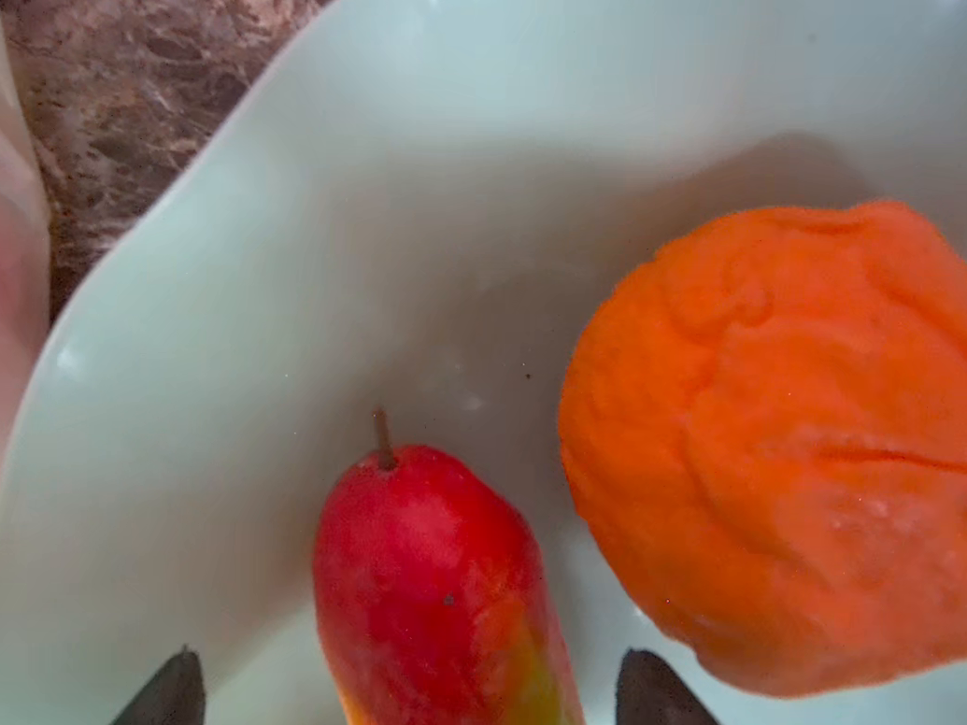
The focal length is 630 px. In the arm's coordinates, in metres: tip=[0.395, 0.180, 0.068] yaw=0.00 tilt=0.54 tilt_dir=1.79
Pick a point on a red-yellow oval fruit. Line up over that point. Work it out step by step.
Red-yellow oval fruit: at (440, 620)
Going straight down, the gripper lands at: (414, 669)
Error right in the image: about 0.005 m
Error up in the image: about 0.007 m
Image right, in the arm's axes = (cos(yaw), sin(yaw)) = (cos(0.00), sin(0.00)) = (1.000, 0.000)
Image up, in the arm's axes = (-sin(yaw), cos(yaw)) = (0.000, 1.000)
Move = error right * image right + error up * image up = 0.005 * (1.000, 0.000) + 0.007 * (0.000, 1.000) = (0.005, 0.007) m
New position = tip + move = (0.395, 0.180) + (0.005, 0.007) = (0.400, 0.187) m
Length of the move = sqrt(0.005^2 + 0.007^2) = 0.009 m
Lined up before the move (within 0.02 m)? 0.009 < 0.02, so yes
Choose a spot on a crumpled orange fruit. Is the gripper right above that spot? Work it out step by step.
Crumpled orange fruit: at (840, 453)
Going straight down, the gripper lands at: (414, 669)
Error right in the image: about 0.055 m
Error up in the image: about 0.035 m
Image right, in the arm's axes = (cos(yaw), sin(yaw)) = (cos(0.00), sin(0.00)) = (1.000, 0.000)
Image up, in the arm's axes = (-sin(yaw), cos(yaw)) = (0.000, 1.000)
Move = error right * image right + error up * image up = 0.055 * (1.000, 0.000) + 0.035 * (0.000, 1.000) = (0.055, 0.035) m
New position = tip + move = (0.395, 0.180) + (0.055, 0.035) = (0.450, 0.215) m
Length of the move = sqrt(0.055^2 + 0.035^2) = 0.065 m
Lined up (within 0.02 m)? 0.065 >= 0.02, so no
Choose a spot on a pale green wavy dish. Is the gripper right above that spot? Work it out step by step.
Pale green wavy dish: at (392, 135)
Going straight down, the gripper lands at: (414, 669)
Error right in the image: about -0.003 m
Error up in the image: about 0.078 m
Image right, in the arm's axes = (cos(yaw), sin(yaw)) = (cos(0.00), sin(0.00)) = (1.000, 0.000)
Image up, in the arm's axes = (-sin(yaw), cos(yaw)) = (0.000, 1.000)
Move = error right * image right + error up * image up = -0.003 * (1.000, 0.000) + 0.078 * (0.000, 1.000) = (-0.003, 0.078) m
New position = tip + move = (0.395, 0.180) + (-0.003, 0.078) = (0.392, 0.258) m
Length of the move = sqrt((-0.003)^2 + 0.078^2) = 0.078 m
Lined up (within 0.02 m)? 0.078 >= 0.02, so no
